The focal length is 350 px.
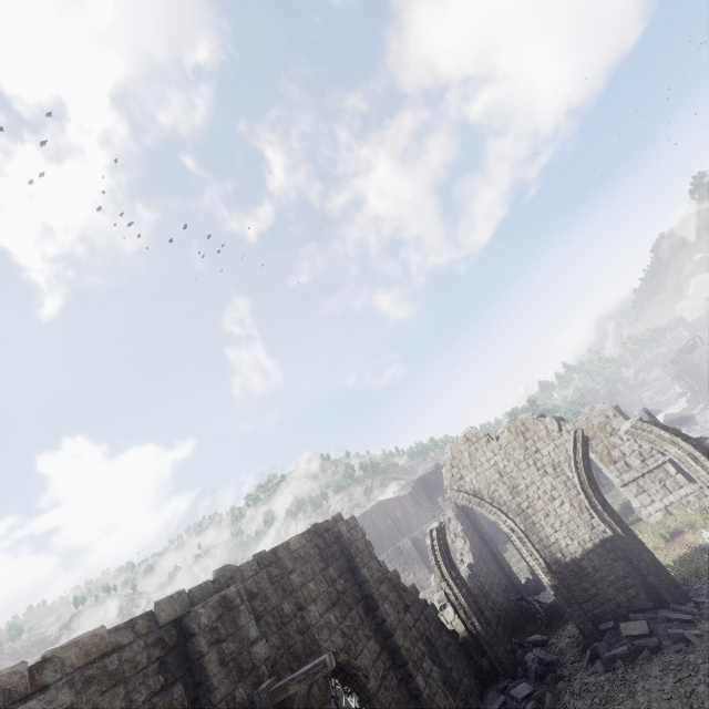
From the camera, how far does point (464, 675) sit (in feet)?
38.4

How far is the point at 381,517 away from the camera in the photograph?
57062 millimetres

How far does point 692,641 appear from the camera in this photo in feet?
30.1

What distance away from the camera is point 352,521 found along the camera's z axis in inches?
480

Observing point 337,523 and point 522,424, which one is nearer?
point 337,523

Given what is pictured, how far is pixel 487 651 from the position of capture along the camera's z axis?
494 inches

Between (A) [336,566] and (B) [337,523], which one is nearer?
(A) [336,566]

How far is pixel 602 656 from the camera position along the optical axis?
10.5 metres

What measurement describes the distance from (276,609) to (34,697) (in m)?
4.42

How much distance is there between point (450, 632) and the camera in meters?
12.7

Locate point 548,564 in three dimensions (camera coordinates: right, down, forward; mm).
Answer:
(6757, 7296, 12320)

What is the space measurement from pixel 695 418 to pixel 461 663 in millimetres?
57327

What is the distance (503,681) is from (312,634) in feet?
26.1

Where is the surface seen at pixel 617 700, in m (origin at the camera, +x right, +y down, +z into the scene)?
(6.57, 8.64, 8.85)

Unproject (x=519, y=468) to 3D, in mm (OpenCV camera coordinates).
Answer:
(6134, 4234, 13219)

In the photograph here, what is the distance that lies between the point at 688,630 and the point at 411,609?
755 centimetres

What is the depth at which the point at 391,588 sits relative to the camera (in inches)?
446

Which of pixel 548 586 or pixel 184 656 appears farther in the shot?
pixel 548 586

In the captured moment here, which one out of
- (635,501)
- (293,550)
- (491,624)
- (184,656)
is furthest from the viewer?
(635,501)

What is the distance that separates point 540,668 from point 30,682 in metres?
14.0

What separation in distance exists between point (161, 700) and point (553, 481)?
12.4 m

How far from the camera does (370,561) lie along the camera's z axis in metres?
11.4

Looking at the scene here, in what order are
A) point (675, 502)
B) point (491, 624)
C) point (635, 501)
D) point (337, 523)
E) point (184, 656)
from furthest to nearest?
point (635, 501) > point (675, 502) > point (491, 624) > point (337, 523) > point (184, 656)
